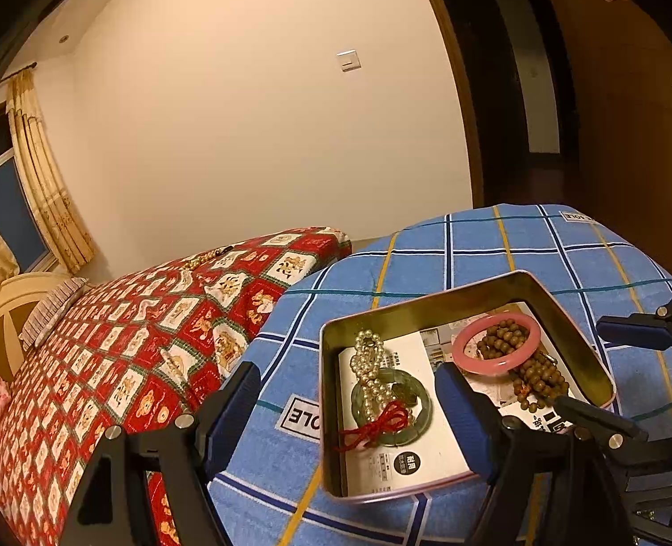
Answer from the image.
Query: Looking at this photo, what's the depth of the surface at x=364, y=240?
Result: 149.8 cm
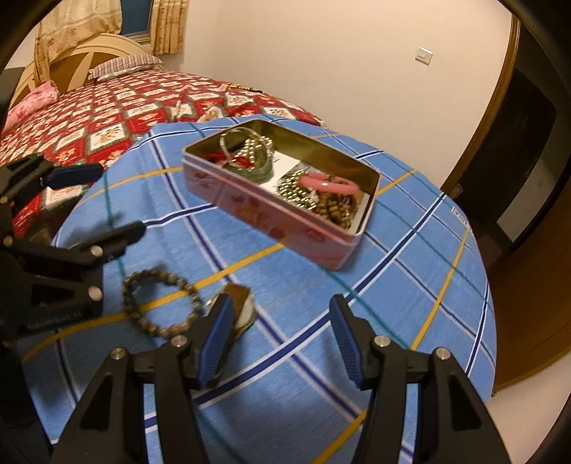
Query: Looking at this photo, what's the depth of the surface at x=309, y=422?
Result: 10.7 cm
